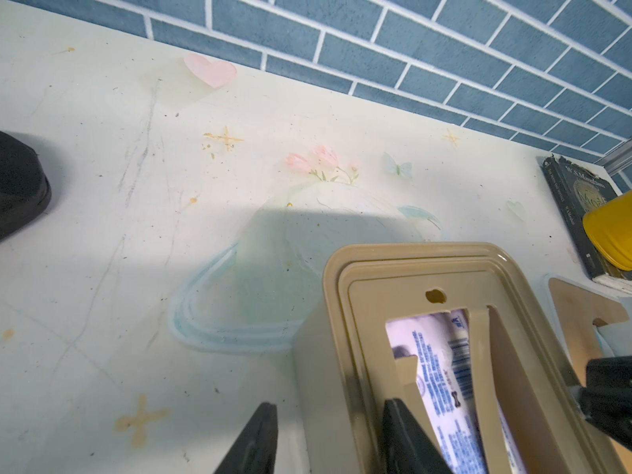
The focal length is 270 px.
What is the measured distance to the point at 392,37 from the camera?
0.341m

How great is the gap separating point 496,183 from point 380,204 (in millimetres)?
223

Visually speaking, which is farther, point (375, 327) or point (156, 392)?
point (156, 392)

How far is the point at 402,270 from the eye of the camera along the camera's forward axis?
0.411ft

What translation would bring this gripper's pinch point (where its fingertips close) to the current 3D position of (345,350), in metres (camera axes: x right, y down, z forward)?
(0.005, -0.018, 0.002)

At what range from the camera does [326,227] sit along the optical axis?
0.248 meters

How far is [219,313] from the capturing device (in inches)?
7.24

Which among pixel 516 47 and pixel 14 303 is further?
pixel 516 47

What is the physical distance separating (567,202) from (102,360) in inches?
22.73

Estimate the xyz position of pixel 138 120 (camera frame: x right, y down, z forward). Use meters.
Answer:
(-0.152, -0.093, 0.245)

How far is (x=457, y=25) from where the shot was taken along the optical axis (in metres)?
0.335

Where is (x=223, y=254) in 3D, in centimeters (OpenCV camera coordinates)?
(-6.9, 1.3, 20.6)

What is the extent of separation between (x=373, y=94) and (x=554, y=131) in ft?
1.239

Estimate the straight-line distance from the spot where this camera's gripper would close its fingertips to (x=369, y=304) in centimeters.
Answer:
3.8

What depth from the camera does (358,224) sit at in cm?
26.1

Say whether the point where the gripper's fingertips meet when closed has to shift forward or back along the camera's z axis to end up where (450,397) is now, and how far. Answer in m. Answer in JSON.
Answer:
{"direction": "forward", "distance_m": 0.021}

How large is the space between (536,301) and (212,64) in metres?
0.357

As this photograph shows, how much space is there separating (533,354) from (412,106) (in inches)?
15.16

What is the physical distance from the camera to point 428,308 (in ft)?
0.391

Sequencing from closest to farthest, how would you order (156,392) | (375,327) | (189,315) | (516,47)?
1. (375,327)
2. (156,392)
3. (189,315)
4. (516,47)

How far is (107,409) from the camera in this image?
0.144m

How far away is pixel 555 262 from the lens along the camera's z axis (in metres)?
0.334

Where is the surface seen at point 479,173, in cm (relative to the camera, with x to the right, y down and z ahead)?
(23.8, -8.5, 37.8)

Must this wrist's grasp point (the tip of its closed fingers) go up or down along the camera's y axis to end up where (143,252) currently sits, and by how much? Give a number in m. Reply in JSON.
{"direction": "up", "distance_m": 0.046}

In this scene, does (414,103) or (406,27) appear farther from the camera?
(414,103)

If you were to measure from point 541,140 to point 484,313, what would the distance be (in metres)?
0.558

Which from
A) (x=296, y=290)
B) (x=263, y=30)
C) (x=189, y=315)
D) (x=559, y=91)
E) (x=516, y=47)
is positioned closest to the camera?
(x=189, y=315)
